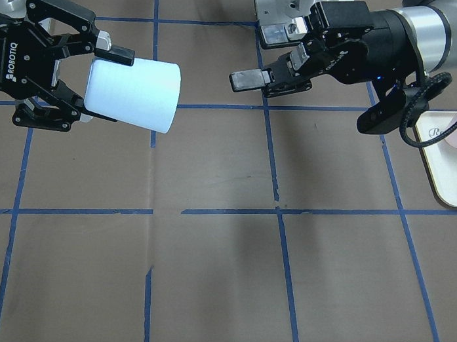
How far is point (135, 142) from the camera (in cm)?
92.5
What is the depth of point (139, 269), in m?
0.797
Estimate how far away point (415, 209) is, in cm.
87.5
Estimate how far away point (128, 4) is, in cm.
110.8
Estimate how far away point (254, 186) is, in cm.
88.3
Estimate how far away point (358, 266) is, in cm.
82.1
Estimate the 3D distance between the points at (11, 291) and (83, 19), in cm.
54.0
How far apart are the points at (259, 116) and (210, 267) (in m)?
0.340
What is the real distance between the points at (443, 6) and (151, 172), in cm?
56.6
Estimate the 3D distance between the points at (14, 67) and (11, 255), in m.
0.469
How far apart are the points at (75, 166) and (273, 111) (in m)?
0.430
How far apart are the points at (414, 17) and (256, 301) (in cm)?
51.6
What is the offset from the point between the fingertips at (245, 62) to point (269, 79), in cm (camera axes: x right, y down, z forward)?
3.3, 1.0, 5.3
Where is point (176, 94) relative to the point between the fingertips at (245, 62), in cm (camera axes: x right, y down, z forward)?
-6.9, 3.4, -1.8
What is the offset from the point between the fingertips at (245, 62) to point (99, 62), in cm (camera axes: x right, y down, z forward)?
-14.1, 0.4, -2.4
